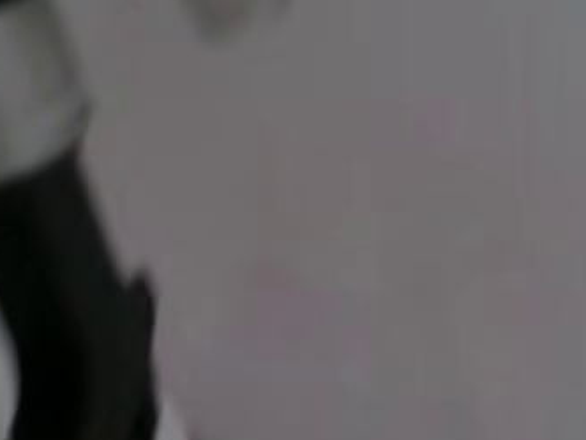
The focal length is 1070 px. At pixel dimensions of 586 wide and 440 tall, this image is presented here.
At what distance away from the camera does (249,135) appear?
589 mm

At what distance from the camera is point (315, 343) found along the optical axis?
0.567 metres

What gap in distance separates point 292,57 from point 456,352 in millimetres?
178

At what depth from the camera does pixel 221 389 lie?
23.80 inches

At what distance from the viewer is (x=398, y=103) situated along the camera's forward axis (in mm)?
532

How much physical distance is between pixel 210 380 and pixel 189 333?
0.103ft

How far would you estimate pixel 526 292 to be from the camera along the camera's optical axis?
49.1cm

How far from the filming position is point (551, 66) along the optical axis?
1.568ft

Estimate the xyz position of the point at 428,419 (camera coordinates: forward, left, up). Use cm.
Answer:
(52.7, -6.6, -9.7)

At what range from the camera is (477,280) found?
0.508 metres

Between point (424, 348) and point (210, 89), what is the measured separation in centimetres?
19.3

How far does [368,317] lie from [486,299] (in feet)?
0.224

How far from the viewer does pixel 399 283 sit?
536mm

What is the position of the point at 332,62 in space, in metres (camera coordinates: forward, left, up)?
(0.554, -0.021, 0.082)

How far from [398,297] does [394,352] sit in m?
0.027

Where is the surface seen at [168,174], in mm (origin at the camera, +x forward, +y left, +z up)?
(623, 73, 27)

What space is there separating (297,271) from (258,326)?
0.041m

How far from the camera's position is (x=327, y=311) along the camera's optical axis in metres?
0.561
